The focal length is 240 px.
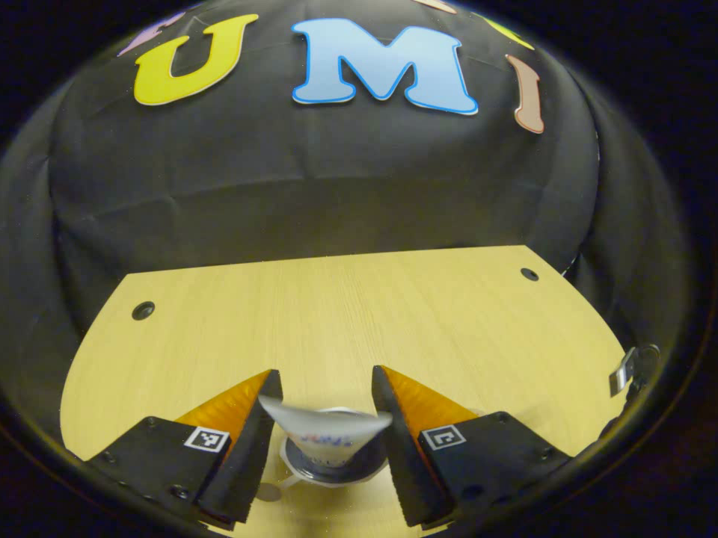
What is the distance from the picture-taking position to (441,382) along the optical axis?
29.1 centimetres

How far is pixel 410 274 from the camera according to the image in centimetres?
52.3

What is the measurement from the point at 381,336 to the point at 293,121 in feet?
1.648

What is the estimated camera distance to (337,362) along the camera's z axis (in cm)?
31.4

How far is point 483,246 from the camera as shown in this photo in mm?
674

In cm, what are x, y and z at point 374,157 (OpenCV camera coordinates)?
(4.3, -27.9, 47.2)

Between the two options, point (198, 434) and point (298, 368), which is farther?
point (298, 368)

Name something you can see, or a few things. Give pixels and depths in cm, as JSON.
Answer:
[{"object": "pale wood-grain table", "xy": [440, 313], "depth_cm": 41.8}]

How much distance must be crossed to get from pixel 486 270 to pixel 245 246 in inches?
23.98

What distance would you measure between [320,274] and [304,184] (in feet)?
0.746

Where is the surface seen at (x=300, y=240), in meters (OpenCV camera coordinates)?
(-0.138, -0.078, 0.545)

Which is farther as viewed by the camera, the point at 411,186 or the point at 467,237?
the point at 467,237

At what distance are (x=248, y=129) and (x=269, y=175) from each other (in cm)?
13.3

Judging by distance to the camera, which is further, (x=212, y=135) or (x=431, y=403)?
(x=212, y=135)

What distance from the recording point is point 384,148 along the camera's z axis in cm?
46.3

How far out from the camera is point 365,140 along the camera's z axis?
44.6 cm

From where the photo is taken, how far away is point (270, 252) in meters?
0.546

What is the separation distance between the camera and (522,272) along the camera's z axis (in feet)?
1.835
